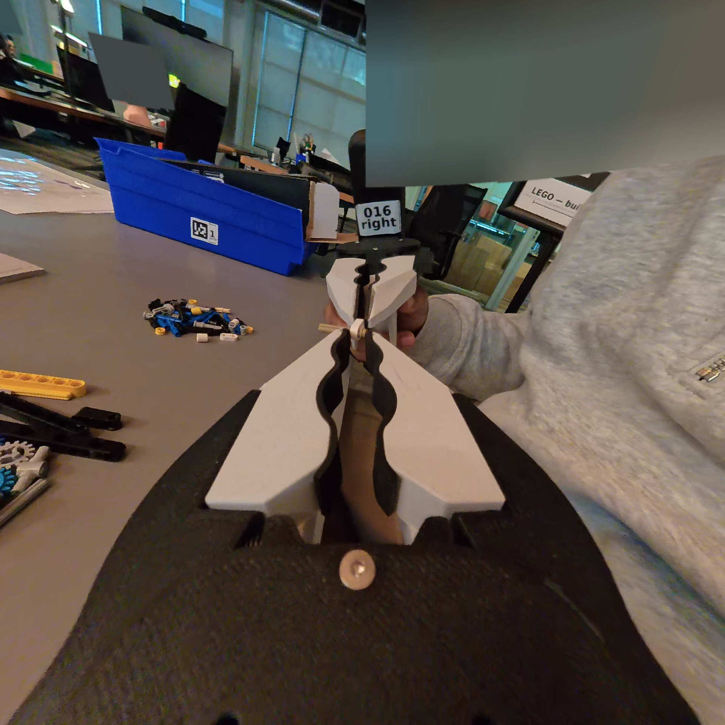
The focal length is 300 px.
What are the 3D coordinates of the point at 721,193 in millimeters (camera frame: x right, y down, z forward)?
(188, -88, 159)

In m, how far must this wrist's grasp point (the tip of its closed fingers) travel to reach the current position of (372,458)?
0.116

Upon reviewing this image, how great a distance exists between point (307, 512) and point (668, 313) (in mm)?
210

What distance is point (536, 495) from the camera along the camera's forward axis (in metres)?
0.066

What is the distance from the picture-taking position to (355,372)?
12.85 inches

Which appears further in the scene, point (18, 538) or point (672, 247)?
point (672, 247)

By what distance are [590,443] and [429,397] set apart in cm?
14.8

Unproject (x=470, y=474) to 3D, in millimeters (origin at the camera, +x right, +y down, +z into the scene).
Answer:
(25, 26, 70)

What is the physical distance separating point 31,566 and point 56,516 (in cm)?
2.1

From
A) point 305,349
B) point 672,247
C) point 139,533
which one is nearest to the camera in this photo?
point 139,533

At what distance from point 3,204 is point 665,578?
708mm

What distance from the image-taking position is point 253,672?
40 mm

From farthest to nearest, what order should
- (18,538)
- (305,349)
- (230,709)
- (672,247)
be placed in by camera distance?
(305,349) → (672,247) → (18,538) → (230,709)

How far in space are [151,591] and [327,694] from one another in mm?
33

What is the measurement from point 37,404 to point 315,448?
0.668 ft

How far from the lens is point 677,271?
169 millimetres

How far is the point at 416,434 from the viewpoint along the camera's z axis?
3.17 inches

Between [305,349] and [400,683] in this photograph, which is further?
[305,349]

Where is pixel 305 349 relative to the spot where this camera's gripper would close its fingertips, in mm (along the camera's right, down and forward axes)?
(-60, 1, 169)

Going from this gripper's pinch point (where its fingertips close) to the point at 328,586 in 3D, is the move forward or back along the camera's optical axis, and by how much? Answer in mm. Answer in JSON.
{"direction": "back", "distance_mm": 105}

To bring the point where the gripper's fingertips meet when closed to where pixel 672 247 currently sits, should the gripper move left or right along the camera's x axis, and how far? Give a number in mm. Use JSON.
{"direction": "right", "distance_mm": 180}

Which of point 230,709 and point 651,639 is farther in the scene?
point 651,639

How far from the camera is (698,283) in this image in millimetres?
159

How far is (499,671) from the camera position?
4.0 centimetres

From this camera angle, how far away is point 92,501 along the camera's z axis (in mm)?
145

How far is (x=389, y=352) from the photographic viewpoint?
116 millimetres

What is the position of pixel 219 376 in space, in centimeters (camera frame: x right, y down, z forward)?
(-11.5, 1.1, 24.6)
